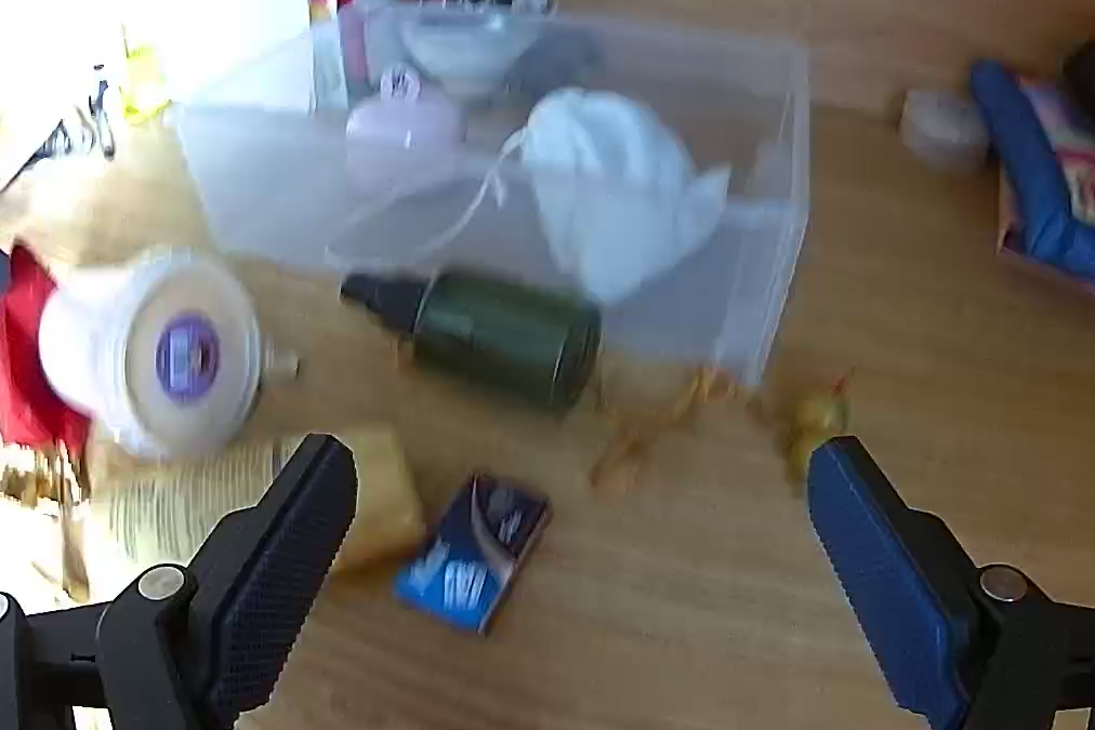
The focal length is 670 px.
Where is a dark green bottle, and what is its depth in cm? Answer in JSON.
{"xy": [503, 336], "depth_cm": 20.2}
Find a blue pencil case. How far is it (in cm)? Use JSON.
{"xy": [1077, 194], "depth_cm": 24.2}
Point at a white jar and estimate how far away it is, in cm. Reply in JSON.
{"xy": [157, 356], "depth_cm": 16.9}
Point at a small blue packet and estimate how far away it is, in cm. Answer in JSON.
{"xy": [473, 553], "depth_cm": 17.0}
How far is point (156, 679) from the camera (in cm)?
4.8
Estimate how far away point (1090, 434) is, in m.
0.206
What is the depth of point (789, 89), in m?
0.308
